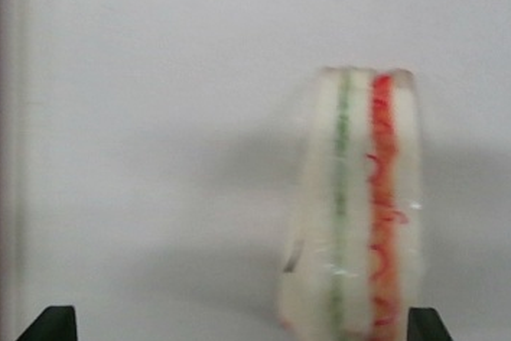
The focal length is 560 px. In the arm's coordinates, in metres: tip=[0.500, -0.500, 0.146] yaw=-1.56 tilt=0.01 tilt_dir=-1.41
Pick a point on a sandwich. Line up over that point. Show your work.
Sandwich: pixel (357, 217)
Where the gripper would land: (263, 187)
Gap right in the image: about 0.042 m
Gap up in the image: about 0.006 m (measured parallel to the ground, though from here the point appears below the landing spot)
Image right, in the arm's axes = (cos(yaw), sin(yaw)) = (cos(-1.56), sin(-1.56)) = (0.011, -1.000)
Image up, in the arm's axes = (-sin(yaw), cos(yaw)) = (1.000, 0.011)
Move = gap right * image right + gap up * image up = 0.042 * (0.011, -1.000) + 0.006 * (1.000, 0.011) = (0.006, -0.042) m
New position = tip + move = (0.500, -0.500) + (0.006, -0.042) = (0.506, -0.542) m
Distance to move = sqrt(0.006^2 + (-0.042)^2) = 0.042 m
Already lined up (within 0.02 m)? 0.042 >= 0.02, so no
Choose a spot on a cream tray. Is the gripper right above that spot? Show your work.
Cream tray: pixel (142, 71)
Where the gripper would land: (263, 187)
Gap right in the image: about -0.063 m
Gap up in the image: about 0.064 m
Image right, in the arm's axes = (cos(yaw), sin(yaw)) = (cos(-1.56), sin(-1.56)) = (0.011, -1.000)
Image up, in the arm's axes = (-sin(yaw), cos(yaw)) = (1.000, 0.011)
Move = gap right * image right + gap up * image up = -0.063 * (0.011, -1.000) + 0.064 * (1.000, 0.011) = (0.063, 0.064) m
New position = tip + move = (0.500, -0.500) + (0.063, 0.064) = (0.563, -0.436) m
Distance to move = sqrt(0.063^2 + 0.064^2) = 0.090 m
Lined up (within 0.02 m)? 0.090 >= 0.02, so no
